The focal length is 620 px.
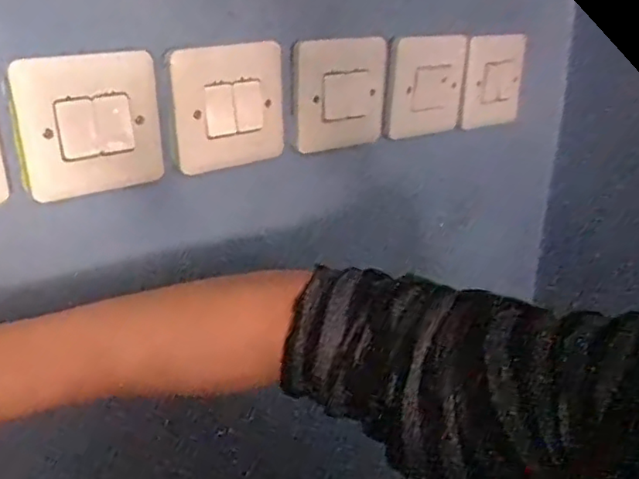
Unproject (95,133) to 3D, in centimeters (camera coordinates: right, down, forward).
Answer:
(-12.8, -6.1, 35.2)

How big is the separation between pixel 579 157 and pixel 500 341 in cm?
36.9

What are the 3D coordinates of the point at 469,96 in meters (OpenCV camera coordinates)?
(0.133, -0.127, 0.548)

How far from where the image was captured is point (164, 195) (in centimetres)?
39.8

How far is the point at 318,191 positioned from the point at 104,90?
0.197 meters

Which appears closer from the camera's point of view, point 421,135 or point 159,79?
point 159,79

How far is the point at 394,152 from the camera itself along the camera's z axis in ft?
1.703

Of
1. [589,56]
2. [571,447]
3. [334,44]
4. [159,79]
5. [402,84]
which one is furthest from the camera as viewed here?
[589,56]

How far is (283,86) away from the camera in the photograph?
0.423m

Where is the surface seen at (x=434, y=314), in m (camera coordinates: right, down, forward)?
(0.062, 0.041, 0.335)

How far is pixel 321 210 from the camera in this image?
1.662 ft

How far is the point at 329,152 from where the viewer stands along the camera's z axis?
1.580 feet

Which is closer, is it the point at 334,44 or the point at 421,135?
the point at 334,44

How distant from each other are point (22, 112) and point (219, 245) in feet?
0.534

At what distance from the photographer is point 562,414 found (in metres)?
0.327

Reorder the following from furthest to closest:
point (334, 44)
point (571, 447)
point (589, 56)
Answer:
point (589, 56), point (334, 44), point (571, 447)

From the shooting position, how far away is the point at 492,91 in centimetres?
56.8

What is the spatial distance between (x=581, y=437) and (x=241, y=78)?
291 millimetres

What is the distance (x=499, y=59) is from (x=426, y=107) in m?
0.097

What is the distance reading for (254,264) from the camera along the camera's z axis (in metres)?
0.474

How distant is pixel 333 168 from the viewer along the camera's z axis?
493mm

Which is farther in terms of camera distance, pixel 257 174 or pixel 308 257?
pixel 308 257

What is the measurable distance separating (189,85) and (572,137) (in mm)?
408
